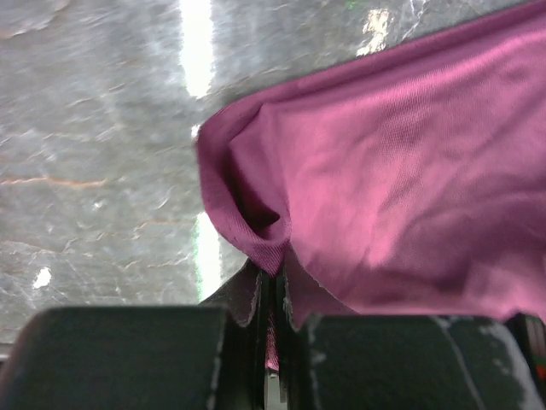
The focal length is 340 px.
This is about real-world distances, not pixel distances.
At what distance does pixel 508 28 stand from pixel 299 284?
128mm

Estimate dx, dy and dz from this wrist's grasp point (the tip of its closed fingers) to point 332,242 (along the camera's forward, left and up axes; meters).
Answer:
(0.047, -0.034, -0.002)

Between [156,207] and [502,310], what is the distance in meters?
0.220

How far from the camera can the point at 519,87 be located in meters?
0.141

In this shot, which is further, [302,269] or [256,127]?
[256,127]

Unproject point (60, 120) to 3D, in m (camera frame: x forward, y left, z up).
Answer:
(0.159, 0.105, 0.041)

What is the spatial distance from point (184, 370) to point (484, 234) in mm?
207

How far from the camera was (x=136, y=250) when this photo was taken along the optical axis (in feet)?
0.701

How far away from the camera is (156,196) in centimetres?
18.6

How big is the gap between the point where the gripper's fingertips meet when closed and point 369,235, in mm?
72

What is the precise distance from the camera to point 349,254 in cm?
20.3

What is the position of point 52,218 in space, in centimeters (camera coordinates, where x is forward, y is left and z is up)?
(19.8, 13.5, -0.7)

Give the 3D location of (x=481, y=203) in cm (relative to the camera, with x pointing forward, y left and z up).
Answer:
(18.1, -11.1, 0.2)

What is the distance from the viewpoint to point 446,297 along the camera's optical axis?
0.215 metres

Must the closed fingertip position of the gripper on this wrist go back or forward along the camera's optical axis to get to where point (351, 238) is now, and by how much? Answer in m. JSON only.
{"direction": "forward", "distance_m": 0.047}

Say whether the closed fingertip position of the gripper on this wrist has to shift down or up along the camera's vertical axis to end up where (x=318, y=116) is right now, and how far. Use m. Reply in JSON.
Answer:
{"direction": "up", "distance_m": 0.059}

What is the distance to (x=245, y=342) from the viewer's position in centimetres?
4.6

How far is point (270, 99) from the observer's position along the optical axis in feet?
0.486

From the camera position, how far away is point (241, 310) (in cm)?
7.7

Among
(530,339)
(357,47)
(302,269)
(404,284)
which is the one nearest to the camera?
(302,269)

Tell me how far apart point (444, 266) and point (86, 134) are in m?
0.215

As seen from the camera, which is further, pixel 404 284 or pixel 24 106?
pixel 404 284

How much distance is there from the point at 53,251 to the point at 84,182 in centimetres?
6.9

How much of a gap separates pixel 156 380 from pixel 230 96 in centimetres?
13.7

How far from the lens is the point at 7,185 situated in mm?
184

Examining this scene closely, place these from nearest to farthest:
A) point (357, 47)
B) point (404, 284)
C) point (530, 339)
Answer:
point (357, 47), point (530, 339), point (404, 284)

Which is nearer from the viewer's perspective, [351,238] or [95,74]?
[95,74]
